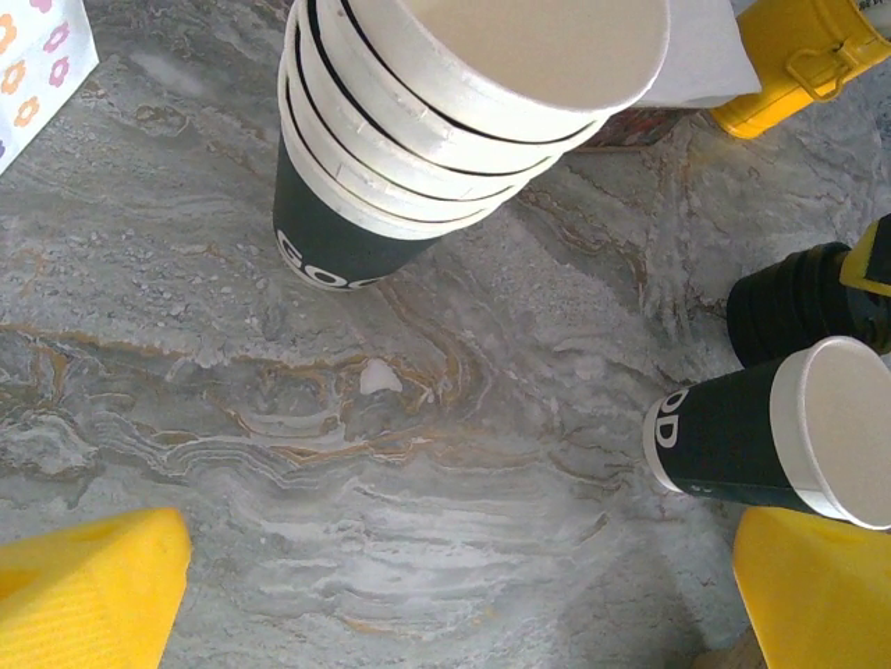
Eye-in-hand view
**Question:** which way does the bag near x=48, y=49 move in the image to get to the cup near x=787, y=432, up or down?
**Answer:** Down.

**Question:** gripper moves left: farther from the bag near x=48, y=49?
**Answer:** No.

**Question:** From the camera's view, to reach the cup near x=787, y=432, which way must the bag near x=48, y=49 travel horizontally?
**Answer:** Right.

